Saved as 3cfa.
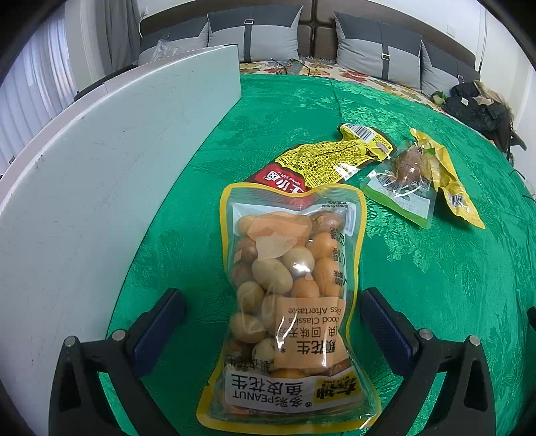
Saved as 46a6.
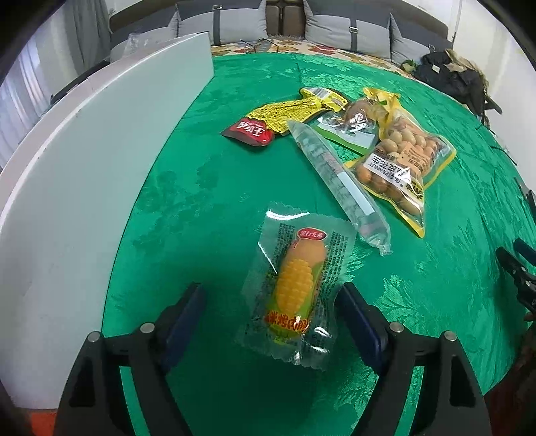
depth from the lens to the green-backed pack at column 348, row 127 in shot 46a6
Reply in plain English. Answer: The green-backed pack at column 348, row 127 in shot 46a6 has a depth from the camera of 19.4 cm.
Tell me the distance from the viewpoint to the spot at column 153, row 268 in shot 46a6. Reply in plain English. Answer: Relative to the camera, the spot at column 153, row 268 in shot 46a6 sits at a depth of 12.6 cm.
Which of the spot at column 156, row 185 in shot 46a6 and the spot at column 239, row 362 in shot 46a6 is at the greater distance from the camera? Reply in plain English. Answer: Of the spot at column 156, row 185 in shot 46a6 and the spot at column 239, row 362 in shot 46a6, the more remote from the camera is the spot at column 156, row 185 in shot 46a6.
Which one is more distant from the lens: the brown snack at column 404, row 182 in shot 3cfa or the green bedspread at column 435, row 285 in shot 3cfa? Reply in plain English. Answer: Between the brown snack at column 404, row 182 in shot 3cfa and the green bedspread at column 435, row 285 in shot 3cfa, the object deeper in the scene is the brown snack.
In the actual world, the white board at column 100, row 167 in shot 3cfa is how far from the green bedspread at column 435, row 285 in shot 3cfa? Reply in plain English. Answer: As the crow flies, the white board at column 100, row 167 in shot 3cfa to the green bedspread at column 435, row 285 in shot 3cfa is 22.9 cm.
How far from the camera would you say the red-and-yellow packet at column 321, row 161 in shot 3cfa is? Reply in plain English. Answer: The camera sees the red-and-yellow packet at column 321, row 161 in shot 3cfa at a depth of 16.4 cm.
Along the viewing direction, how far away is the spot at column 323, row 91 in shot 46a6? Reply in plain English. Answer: The spot at column 323, row 91 in shot 46a6 sits 21.9 cm from the camera.
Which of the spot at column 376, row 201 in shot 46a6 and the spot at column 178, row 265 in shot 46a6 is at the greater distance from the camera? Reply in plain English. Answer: Of the spot at column 376, row 201 in shot 46a6 and the spot at column 178, row 265 in shot 46a6, the one sitting further away is the spot at column 376, row 201 in shot 46a6.
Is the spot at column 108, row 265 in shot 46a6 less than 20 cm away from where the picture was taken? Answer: Yes.
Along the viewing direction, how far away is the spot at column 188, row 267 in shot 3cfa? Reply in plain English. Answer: Relative to the camera, the spot at column 188, row 267 in shot 3cfa sits at a depth of 12.3 cm.
